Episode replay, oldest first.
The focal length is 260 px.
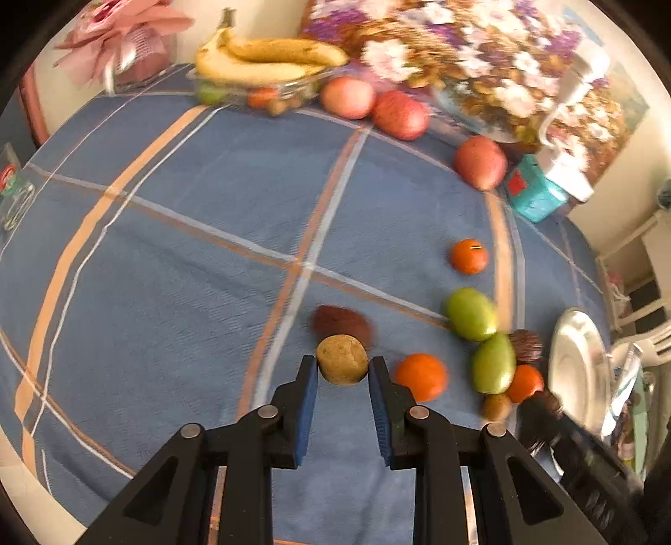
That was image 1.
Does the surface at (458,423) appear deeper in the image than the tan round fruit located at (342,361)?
Yes.

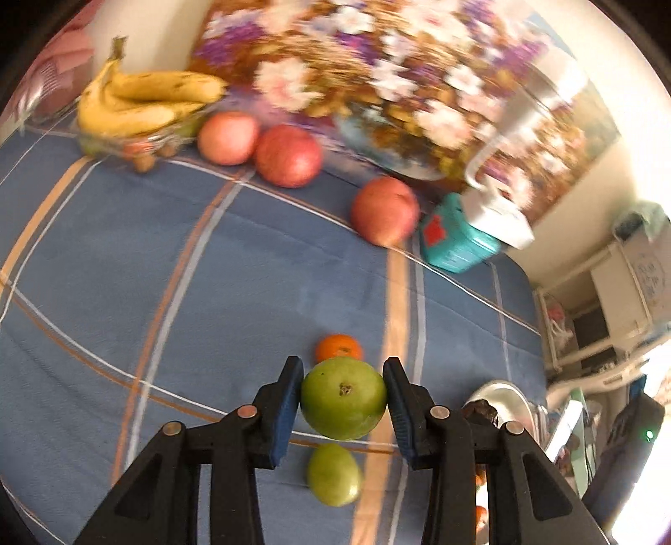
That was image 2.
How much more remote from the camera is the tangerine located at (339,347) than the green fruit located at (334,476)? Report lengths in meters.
Roughly 0.050 metres.

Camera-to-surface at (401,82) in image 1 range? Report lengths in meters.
Roughly 0.287 metres.

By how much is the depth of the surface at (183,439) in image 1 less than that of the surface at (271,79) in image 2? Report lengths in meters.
0.167 metres.

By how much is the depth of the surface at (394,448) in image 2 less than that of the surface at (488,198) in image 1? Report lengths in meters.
0.096 metres.

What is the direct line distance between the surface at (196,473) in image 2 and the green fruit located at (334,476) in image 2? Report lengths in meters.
Roughly 0.131 metres.

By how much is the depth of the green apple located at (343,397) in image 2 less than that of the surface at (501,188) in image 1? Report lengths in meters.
0.258 metres.

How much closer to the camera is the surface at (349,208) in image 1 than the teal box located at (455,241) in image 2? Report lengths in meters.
0.064 metres.

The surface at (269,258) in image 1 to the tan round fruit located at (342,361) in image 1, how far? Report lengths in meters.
Roughly 0.112 metres.

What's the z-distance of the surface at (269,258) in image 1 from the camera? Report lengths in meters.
Roughly 0.196 metres.

